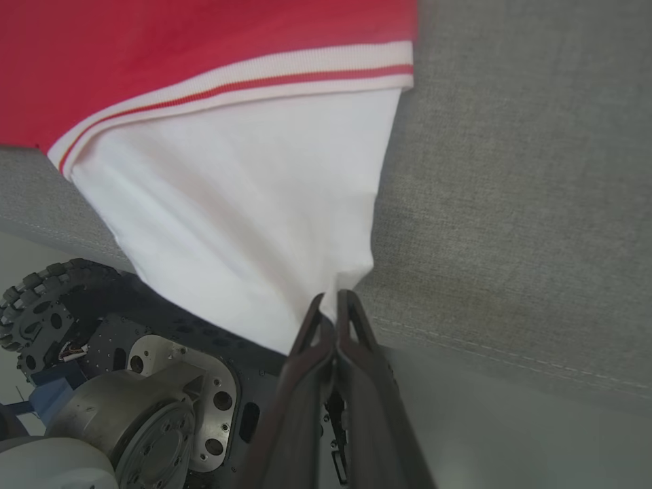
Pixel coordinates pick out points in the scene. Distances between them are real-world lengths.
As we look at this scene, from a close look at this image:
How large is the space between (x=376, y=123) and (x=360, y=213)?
37mm

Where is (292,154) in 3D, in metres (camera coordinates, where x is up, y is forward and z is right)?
(0.039, 0.149, -0.015)

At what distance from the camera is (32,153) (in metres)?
0.213

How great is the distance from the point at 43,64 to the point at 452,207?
243 millimetres

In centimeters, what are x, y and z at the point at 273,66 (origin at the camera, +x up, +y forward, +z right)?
(7.6, 14.9, -2.2)

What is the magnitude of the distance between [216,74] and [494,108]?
0.121 m

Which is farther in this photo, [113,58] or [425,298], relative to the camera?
[113,58]

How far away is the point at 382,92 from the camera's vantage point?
0.140 m

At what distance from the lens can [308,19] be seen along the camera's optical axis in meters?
0.144

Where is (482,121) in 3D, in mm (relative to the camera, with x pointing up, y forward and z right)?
(49, 137, 63)

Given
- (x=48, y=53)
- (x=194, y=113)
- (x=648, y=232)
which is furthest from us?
(x=48, y=53)

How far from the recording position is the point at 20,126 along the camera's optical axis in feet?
0.678

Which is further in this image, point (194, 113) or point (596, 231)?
point (194, 113)

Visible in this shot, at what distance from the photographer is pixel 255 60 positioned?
152 mm

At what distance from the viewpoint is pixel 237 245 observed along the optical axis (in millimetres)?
152

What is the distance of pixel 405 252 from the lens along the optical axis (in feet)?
0.488

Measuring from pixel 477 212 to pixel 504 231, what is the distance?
0.013m

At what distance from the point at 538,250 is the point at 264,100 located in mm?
131

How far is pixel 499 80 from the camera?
13.4 cm

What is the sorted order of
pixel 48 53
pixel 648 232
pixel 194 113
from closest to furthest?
1. pixel 648 232
2. pixel 194 113
3. pixel 48 53

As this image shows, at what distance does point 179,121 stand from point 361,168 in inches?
3.64

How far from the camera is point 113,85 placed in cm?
18.0

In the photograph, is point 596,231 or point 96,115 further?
point 96,115
